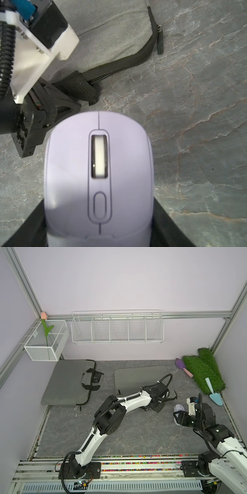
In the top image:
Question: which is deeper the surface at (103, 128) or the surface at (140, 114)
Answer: The surface at (140, 114), I'd say.

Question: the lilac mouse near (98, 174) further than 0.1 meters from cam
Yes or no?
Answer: no

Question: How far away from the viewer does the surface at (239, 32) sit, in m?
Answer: It's about 0.191 meters away.

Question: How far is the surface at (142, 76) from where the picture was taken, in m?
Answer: I'd estimate 0.212 meters.

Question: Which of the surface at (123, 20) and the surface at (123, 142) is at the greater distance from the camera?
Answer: The surface at (123, 20) sits farther back.

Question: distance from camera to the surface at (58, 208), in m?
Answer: Roughly 0.060 meters from the viewpoint.

